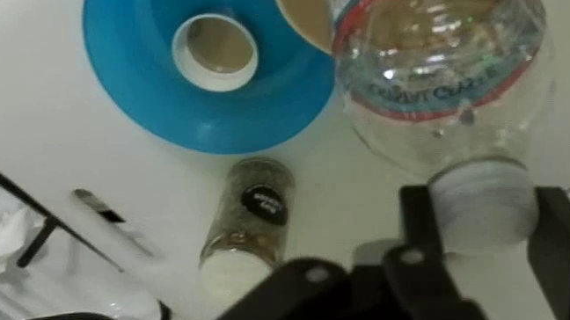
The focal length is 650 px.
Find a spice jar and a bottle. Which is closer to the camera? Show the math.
Spice jar: at (241, 255), depth ~ 32.4 cm
Bottle: at (441, 50), depth ~ 16.2 cm
Compare the depths: 16.2 < 32.4
Answer: bottle
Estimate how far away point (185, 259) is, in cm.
44.2
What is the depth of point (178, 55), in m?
0.340
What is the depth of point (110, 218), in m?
0.425
